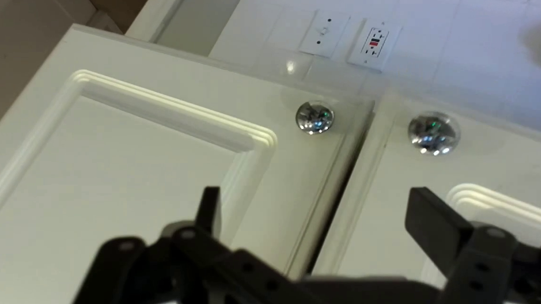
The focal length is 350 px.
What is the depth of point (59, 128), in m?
0.354
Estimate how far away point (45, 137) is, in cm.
35.3
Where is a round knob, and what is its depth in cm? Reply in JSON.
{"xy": [314, 114], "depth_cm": 28.4}
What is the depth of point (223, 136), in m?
0.309
